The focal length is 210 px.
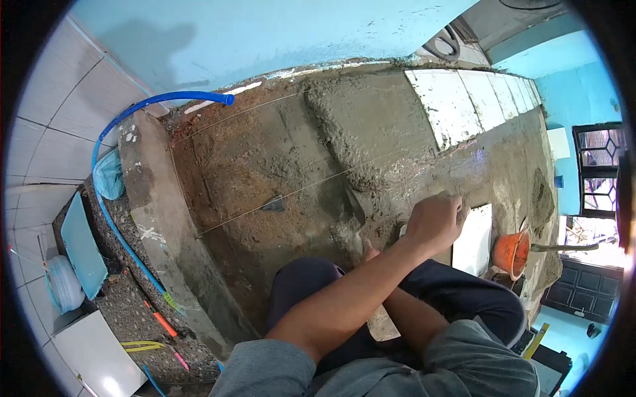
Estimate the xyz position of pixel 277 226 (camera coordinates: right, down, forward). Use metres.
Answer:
(-0.126, 0.079, 0.598)

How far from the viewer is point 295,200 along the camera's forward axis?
1.997 ft

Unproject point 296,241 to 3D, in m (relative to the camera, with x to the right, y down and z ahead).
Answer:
(-0.069, 0.123, 0.605)

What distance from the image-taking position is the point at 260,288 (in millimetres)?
581

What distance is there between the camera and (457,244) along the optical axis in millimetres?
732

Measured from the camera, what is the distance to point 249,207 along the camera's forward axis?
581mm

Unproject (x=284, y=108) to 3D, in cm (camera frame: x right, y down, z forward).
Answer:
(-11.1, -28.9, 59.5)

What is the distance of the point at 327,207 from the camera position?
0.628 m

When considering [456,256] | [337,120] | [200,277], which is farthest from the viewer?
[456,256]

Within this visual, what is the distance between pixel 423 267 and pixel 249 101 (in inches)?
30.07

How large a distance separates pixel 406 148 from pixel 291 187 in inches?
15.74

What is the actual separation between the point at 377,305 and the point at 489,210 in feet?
3.059

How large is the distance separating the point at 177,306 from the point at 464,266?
107.6cm

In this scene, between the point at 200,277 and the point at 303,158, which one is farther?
the point at 303,158

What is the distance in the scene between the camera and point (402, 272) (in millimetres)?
276

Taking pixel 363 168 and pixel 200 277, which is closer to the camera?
pixel 200 277

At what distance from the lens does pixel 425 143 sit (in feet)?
2.127

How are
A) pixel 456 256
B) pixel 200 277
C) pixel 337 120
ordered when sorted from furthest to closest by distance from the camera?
pixel 456 256 > pixel 337 120 > pixel 200 277

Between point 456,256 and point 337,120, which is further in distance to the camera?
point 456,256

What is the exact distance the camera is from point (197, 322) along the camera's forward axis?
355mm

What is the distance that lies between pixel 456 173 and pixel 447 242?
632 mm

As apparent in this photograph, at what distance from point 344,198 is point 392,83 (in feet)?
1.491

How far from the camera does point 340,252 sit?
0.644 m
